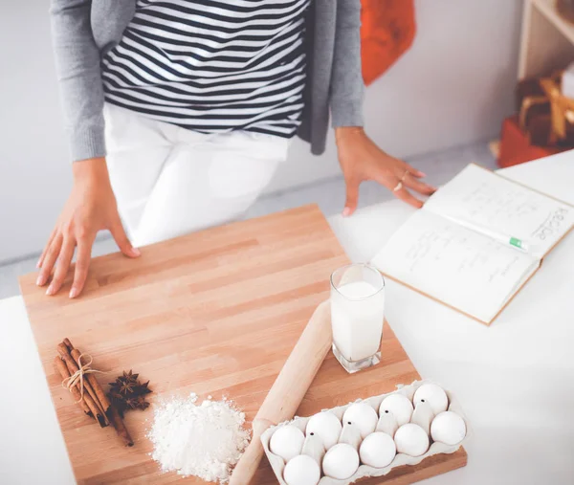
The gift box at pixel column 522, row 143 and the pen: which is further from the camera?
the gift box
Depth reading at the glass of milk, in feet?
4.0 feet
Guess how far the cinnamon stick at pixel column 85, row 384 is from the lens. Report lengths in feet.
4.2 feet
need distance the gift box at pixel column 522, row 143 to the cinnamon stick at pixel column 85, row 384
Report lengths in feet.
4.9 feet
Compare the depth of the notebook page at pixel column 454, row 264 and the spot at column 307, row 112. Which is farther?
the spot at column 307, row 112
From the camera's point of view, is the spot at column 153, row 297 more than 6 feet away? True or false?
false
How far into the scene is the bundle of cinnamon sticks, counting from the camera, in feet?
4.1 feet
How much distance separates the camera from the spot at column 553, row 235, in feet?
4.7 feet
